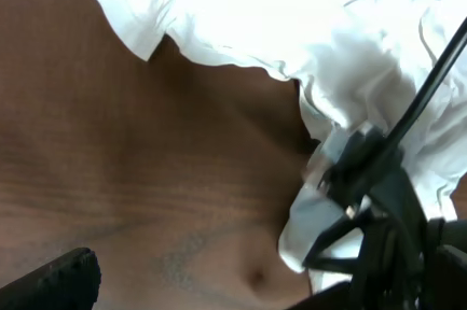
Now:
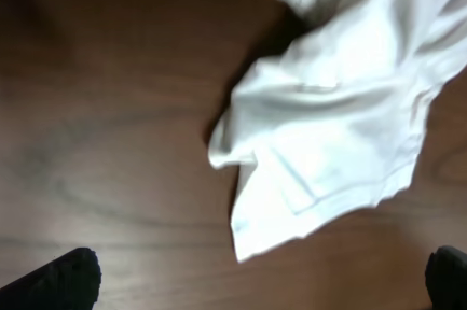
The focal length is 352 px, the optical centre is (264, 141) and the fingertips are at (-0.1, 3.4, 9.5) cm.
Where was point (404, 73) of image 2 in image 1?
[418, 171]
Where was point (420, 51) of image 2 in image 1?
[424, 153]
